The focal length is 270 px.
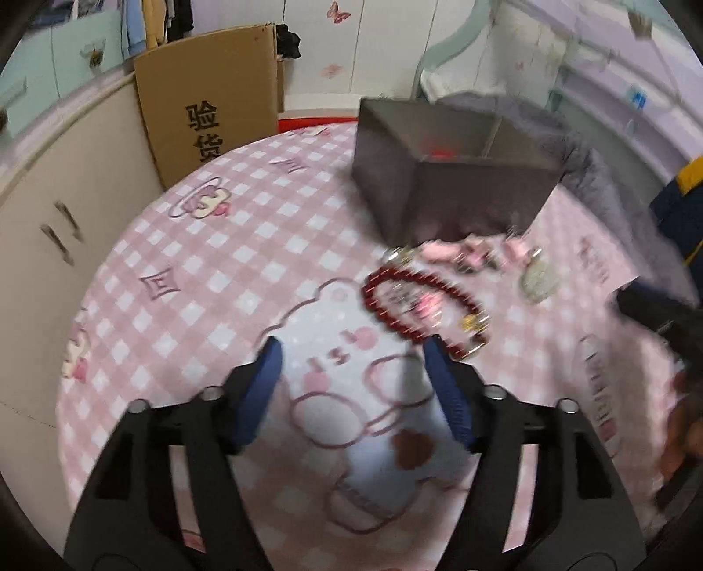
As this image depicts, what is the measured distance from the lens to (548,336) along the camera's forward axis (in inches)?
5.64

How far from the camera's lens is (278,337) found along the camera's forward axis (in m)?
0.129

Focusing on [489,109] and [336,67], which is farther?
[336,67]

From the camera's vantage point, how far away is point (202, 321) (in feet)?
0.419

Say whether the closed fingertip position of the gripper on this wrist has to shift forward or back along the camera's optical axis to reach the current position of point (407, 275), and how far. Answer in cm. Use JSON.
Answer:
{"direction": "forward", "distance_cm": 2.8}

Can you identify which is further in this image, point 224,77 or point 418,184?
point 224,77

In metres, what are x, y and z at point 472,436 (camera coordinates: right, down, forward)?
(0.033, 0.046, 0.060)

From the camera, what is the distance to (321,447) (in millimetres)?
99

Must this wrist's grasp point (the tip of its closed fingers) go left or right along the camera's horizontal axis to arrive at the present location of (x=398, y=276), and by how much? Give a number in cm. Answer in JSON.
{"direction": "right", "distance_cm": 2.7}

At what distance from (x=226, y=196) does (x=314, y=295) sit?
0.370 ft

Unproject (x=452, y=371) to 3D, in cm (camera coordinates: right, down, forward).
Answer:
(3.5, 3.5, 8.7)

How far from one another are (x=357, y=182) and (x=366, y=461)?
0.615 feet

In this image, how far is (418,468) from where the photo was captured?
0.096 meters

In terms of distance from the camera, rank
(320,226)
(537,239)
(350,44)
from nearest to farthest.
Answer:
(320,226) → (537,239) → (350,44)

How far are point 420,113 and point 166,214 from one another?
0.217 meters

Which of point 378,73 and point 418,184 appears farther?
point 378,73

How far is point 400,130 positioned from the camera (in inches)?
7.78

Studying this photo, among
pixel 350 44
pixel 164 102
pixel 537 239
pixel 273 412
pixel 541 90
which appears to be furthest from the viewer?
pixel 541 90

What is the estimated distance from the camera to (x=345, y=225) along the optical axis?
181mm

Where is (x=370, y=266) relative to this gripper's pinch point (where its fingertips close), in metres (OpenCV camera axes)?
(0.010, -0.038, 0.032)

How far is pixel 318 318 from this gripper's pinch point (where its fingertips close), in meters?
0.022

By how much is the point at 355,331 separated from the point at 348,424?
0.155ft

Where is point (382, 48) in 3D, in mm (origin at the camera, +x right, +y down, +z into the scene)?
(153, -1197, 1086)

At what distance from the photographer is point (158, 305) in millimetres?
128

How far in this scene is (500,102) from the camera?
107.9 centimetres

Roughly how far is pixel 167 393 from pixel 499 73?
6.634 ft

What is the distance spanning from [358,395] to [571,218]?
300 mm
